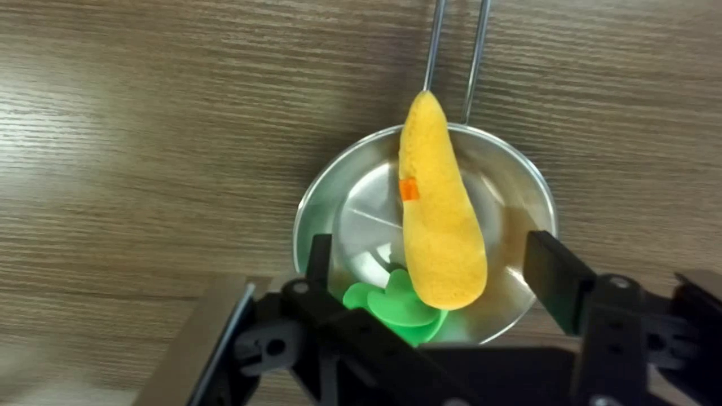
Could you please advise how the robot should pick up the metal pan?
Grip it by the handle.

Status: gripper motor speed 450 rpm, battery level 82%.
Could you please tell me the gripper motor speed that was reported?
The reported gripper motor speed is 450 rpm.

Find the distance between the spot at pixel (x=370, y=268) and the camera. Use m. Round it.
0.24 meters

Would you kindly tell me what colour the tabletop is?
The tabletop is brown.

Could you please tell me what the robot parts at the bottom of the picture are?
They are the black jaws of a gripper.

